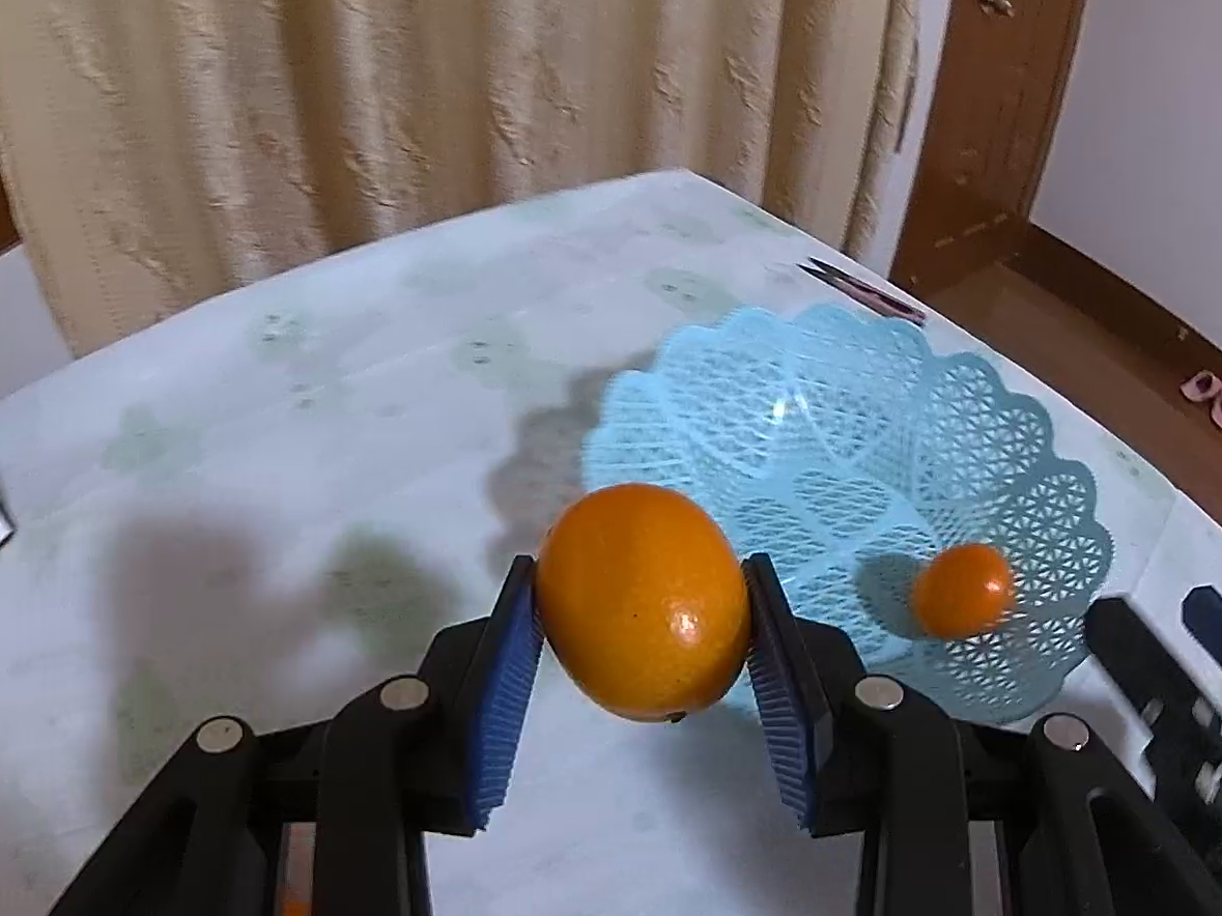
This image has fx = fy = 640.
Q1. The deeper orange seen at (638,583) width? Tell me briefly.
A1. Around 3.5 cm, I'd say.

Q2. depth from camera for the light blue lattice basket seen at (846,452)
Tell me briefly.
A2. Somewhere near 30.5 cm.

